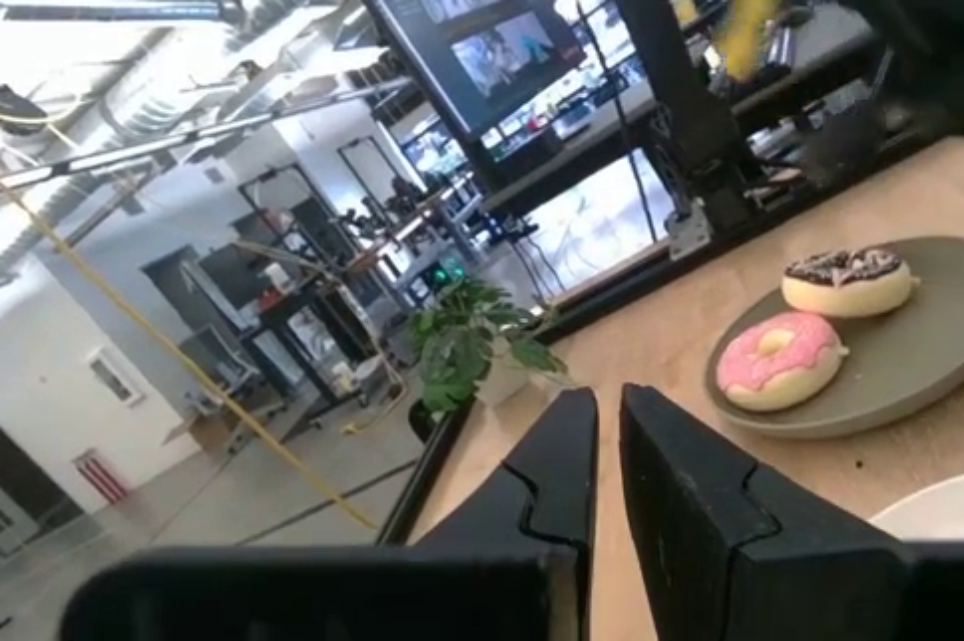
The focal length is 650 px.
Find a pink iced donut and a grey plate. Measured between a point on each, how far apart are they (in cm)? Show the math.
Pink iced donut: at (781, 361), depth ≈ 40.8 cm
Grey plate: at (923, 345), depth ≈ 38.3 cm
Offset across the image ≈ 7.7 cm
Depth offset = 40.8 - 38.3 = 2.5 cm
Distance = sqrt(offset across the image^2 + depth offset^2) = sqrt(7.7^2 + 2.5^2) = 8.1 cm
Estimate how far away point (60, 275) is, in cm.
434.5
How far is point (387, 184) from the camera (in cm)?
463.4
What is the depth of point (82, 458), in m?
4.516
